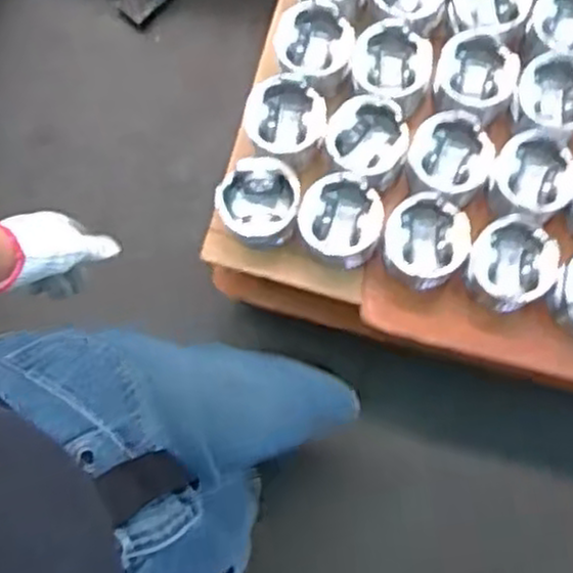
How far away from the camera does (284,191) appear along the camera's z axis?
3.540 ft

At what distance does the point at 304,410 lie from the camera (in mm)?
989

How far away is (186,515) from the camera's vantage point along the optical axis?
0.554m

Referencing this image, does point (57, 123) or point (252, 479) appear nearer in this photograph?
point (252, 479)

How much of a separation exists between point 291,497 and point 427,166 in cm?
64.0

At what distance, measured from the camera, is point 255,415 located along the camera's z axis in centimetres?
86.2

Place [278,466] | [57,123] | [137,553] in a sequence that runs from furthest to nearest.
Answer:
[57,123], [278,466], [137,553]

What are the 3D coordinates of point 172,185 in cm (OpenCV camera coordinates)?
(-22.3, -19.8, 150.9)

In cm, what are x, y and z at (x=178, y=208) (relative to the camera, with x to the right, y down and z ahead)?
(-20.8, -15.2, 148.9)

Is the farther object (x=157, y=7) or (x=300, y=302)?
(x=157, y=7)

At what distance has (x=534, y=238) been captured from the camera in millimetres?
1038

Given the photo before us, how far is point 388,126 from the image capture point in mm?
1093

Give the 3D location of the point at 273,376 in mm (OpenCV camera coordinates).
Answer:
(-14, 104, 901)

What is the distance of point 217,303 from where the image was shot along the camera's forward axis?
145.2cm

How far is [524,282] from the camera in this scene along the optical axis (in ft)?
3.351

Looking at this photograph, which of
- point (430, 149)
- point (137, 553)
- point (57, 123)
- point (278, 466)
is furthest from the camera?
point (57, 123)

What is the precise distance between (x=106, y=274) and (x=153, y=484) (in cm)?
97.8

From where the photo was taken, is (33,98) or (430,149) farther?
(33,98)

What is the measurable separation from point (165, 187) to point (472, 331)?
0.706m

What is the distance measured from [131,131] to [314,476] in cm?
76.7

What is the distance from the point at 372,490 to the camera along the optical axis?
4.406 ft

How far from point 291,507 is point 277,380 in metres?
0.520

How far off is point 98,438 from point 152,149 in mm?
1098
